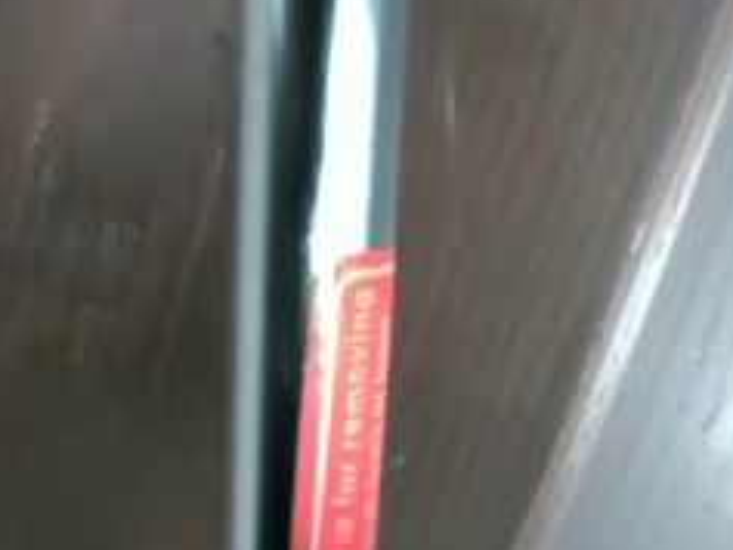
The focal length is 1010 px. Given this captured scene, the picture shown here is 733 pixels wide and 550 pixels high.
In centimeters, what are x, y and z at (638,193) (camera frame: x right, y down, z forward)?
(3.7, -1.1, 14.4)

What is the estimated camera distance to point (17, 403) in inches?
5.84

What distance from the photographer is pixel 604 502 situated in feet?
0.488

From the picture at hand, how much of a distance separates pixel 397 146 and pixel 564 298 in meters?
0.032

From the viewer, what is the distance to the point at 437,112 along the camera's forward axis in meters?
0.142

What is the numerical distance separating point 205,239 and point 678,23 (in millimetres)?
71

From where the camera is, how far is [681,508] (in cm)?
14.9

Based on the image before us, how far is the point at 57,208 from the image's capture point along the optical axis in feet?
0.475

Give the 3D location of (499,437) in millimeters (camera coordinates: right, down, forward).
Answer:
(19, 24, 148)

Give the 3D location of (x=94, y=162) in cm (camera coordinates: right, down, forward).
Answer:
(-3.9, -1.6, 14.4)

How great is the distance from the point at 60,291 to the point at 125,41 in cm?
3.7

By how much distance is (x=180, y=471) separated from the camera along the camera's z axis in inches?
5.87

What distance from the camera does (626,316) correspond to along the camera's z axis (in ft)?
0.478

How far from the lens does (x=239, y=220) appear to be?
14.2 cm

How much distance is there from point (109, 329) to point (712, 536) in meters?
0.094

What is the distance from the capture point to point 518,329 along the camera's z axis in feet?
0.479

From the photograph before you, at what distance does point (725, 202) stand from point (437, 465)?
0.179 feet

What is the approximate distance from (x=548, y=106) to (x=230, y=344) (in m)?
0.056
